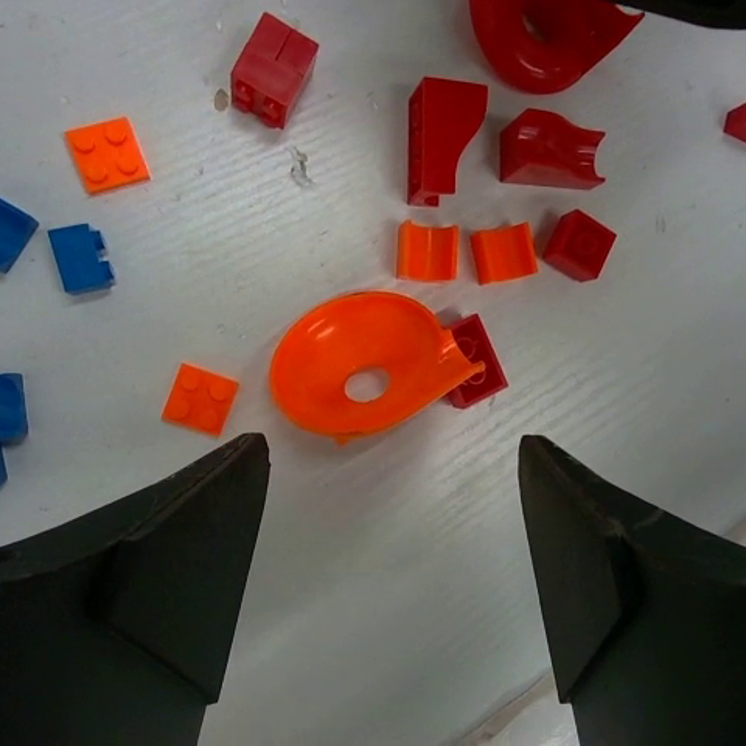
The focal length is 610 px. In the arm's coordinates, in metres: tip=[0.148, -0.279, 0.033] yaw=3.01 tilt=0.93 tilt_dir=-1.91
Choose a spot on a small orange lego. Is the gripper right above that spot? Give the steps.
Small orange lego: pixel (104, 148)
Where the gripper would land: (376, 438)
Gap right in the picture ≈ -0.073 m
Gap up in the picture ≈ 0.077 m
Picture right, in the arm's axes = (cos(yaw), sin(yaw)) = (cos(3.01), sin(3.01)) = (-0.991, 0.131)
Picture up, in the arm's axes = (-sin(yaw), cos(yaw)) = (-0.131, -0.991)
Move = gap right · picture right + gap up · picture up = -0.073 · (-0.991, 0.131) + 0.077 · (-0.131, -0.991) = (0.062, -0.086) m
New position = tip + move = (0.148, -0.279) + (0.062, -0.086) = (0.210, -0.365) m
Distance to move = √(0.062² + (-0.086)²) = 0.106 m
Lined up (within 0.02 m)? 0.106 ≥ 0.02, so no
